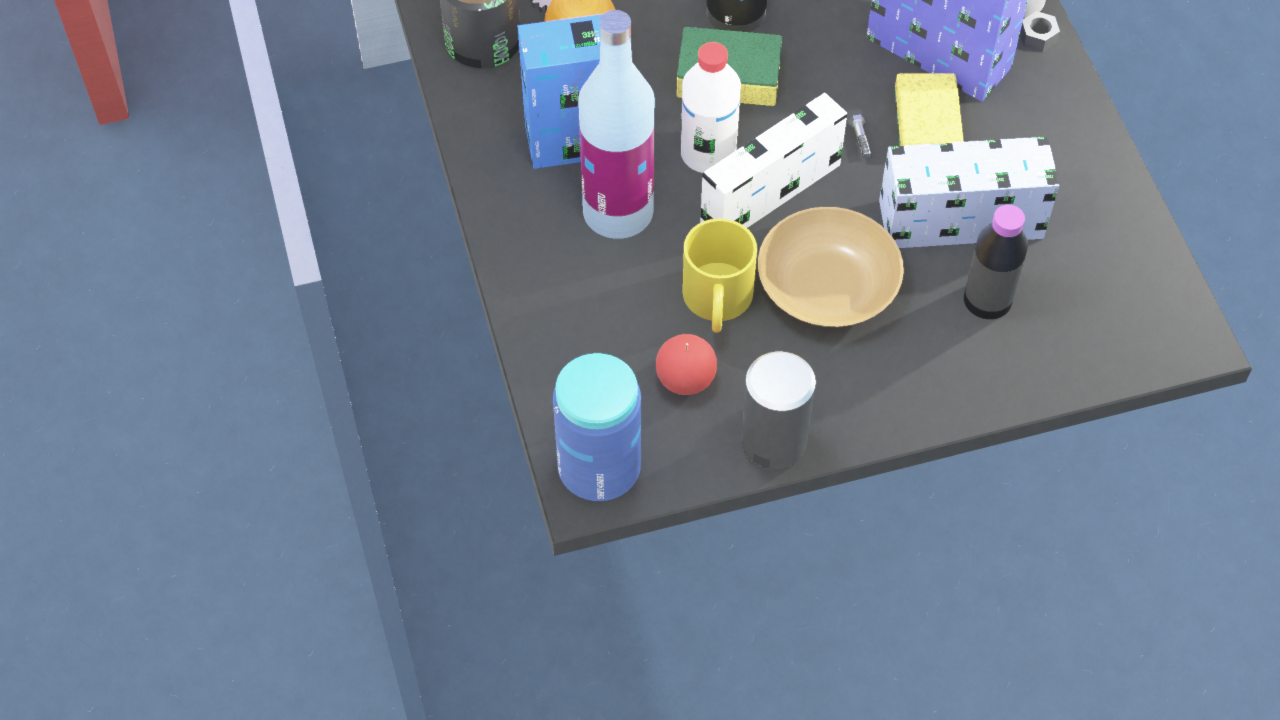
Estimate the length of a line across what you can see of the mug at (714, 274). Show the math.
Real size ≈ 7.2 cm
Endpoints: (683, 273), (754, 277)
Apparent size = √((754 - 683)² + (277 - 273)²) = 71 px
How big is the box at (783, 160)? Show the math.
Real size ≈ 18.5 cm
Endpoints: (701, 216), (845, 119)
Apparent size = √((845 - 701)² + (216 - 119)²) = 174 px
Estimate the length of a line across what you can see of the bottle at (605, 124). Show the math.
Real size ≈ 7.4 cm
Endpoints: (579, 124), (653, 124)
Apparent size = 653 - 579 = 74 px
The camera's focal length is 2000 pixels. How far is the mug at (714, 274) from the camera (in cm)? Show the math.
Depth = focal length · real size / apparent size = 2000 · 7.2 / 71 = 202.8 cm
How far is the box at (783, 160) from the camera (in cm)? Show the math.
Depth = focal length · real size / apparent size = 2000 · 18.5 / 174 = 212.6 cm
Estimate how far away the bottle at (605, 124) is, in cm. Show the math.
Depth = focal length · real size / apparent size = 2000 · 7.4 / 74 = 200.0 cm
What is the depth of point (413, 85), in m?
3.297
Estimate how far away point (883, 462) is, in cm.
199.9
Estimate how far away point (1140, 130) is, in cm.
324.6
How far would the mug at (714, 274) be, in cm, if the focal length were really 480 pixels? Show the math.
Depth = focal length · real size / apparent size = 480 · 7.2 / 71 = 48.7 cm
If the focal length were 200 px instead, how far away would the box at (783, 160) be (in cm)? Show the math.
Depth = focal length · real size / apparent size = 200 · 18.5 / 174 = 21.3 cm
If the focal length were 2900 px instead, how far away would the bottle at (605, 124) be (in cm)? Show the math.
Depth = focal length · real size / apparent size = 2900 · 7.4 / 74 = 290.0 cm
